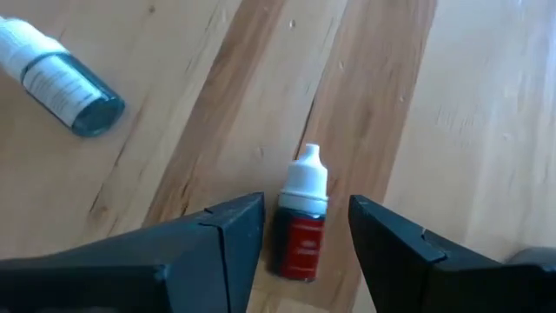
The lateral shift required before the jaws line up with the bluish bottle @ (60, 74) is 0.078 m to the left.
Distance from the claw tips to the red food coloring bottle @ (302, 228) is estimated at 0.014 m.
